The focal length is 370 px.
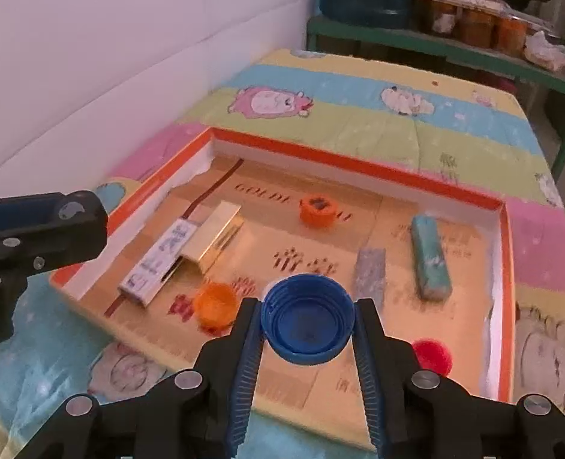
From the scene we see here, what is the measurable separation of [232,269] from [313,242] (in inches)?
2.62

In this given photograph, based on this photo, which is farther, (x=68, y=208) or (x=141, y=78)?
(x=141, y=78)

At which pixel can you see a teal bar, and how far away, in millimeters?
(430, 257), 264 millimeters

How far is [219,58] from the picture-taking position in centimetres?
54.1

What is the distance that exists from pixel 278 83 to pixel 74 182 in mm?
351

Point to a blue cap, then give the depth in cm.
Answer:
[307, 317], 12.4 cm

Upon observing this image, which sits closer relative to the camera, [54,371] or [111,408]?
[111,408]

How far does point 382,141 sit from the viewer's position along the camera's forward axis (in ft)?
1.371

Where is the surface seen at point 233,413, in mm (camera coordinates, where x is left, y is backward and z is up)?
(12, -77, -42)

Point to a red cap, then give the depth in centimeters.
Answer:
(432, 353), 20.9 centimeters

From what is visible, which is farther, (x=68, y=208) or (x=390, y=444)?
(x=68, y=208)

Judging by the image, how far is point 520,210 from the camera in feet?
1.085

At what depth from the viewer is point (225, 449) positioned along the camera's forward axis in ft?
0.225

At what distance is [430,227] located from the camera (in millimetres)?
291

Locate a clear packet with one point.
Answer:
(370, 267)

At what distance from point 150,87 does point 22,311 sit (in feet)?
0.989

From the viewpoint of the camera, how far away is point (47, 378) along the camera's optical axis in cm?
19.9

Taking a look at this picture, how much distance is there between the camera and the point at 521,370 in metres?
0.205

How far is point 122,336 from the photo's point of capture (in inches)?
8.22

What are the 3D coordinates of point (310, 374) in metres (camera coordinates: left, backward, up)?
(-0.016, -0.215, -0.089)

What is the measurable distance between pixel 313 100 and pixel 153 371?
0.413 metres
